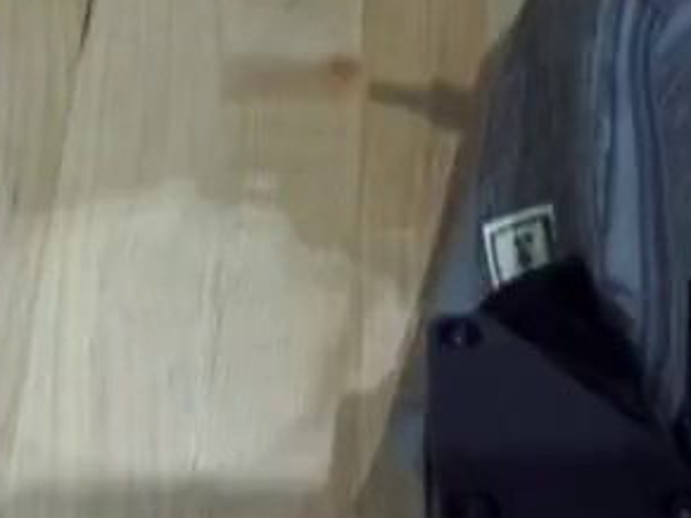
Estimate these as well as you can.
Does pixel <267, 217> or pixel <544, 203> sit farther from the camera?
Pixel <267, 217>
Tell me the distance between the camera and pixel <184, 497>.
Approx. 24.3 cm
From the camera's point of view, is pixel <15, 362> more than 50 cm away? (yes/no)
No
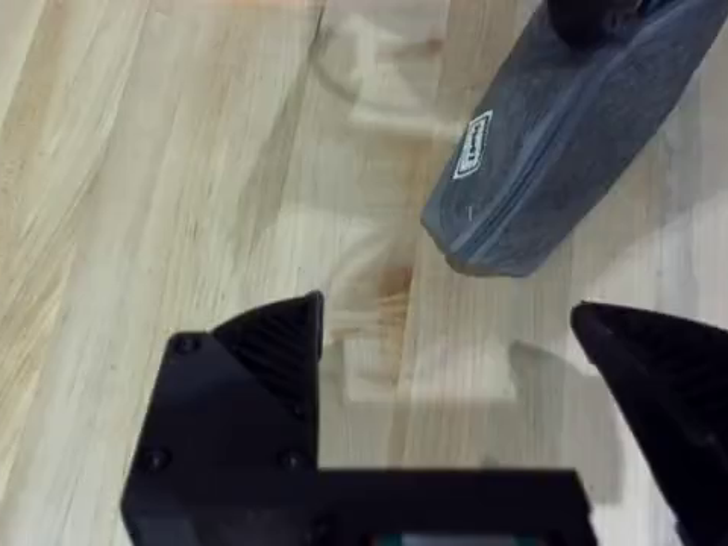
Tell me the distance between the camera and pixel <56, 109>.
Approx. 40.1 cm
From the camera's point of view, is pixel <395, 261> more than 50 cm away? (yes/no)
No
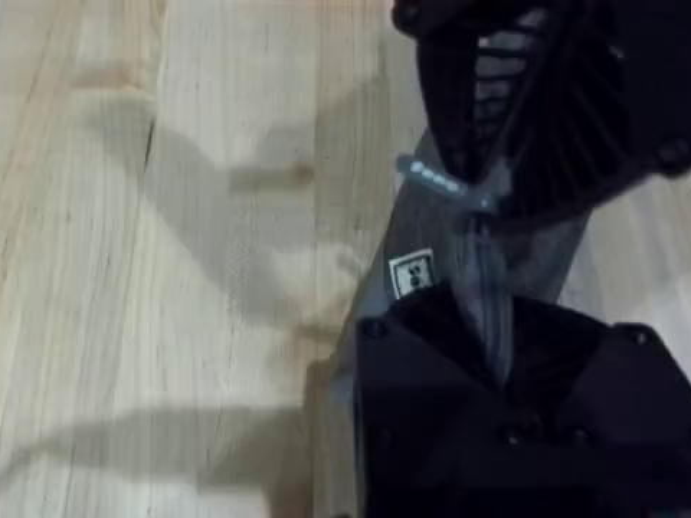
Tell me the distance between the camera and pixel <100, 134>.
Approx. 28.7 cm
From the camera's point of view, is pixel <390, 94> more than 60 cm away? (yes/no)
No
